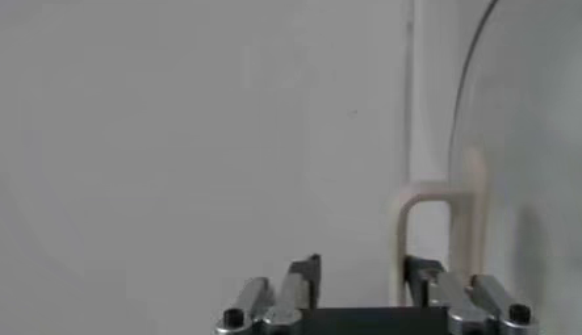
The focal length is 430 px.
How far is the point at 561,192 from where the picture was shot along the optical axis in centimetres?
18.7

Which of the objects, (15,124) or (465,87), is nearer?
(465,87)

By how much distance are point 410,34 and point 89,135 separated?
0.425 metres

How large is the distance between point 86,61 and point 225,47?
0.564 ft

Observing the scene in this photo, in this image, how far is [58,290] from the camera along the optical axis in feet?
2.059

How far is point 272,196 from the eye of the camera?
581 millimetres

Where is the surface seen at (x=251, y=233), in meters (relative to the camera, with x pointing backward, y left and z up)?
(-0.595, 0.052, -0.089)

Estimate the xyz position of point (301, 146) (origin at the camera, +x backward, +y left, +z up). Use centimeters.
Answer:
(-56.4, -1.5, 2.7)

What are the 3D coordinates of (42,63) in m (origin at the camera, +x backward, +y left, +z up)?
(-0.561, 0.301, 0.127)

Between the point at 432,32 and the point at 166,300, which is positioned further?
the point at 166,300

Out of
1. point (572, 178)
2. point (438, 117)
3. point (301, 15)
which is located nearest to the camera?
point (572, 178)

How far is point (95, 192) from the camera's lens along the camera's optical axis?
1.959 ft

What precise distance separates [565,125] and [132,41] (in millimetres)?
507

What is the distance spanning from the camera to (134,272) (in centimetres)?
61.9

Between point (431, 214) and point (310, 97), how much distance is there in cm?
21.4

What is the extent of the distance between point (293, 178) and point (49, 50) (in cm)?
33.6

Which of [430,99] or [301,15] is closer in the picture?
[430,99]

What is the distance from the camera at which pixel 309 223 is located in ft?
1.919

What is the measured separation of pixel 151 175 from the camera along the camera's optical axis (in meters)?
0.588

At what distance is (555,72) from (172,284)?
555 millimetres

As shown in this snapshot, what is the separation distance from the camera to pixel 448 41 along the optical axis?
37.1 cm

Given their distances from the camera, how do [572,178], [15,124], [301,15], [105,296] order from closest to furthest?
[572,178] < [301,15] < [15,124] < [105,296]

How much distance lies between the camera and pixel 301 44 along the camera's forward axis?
0.537 meters
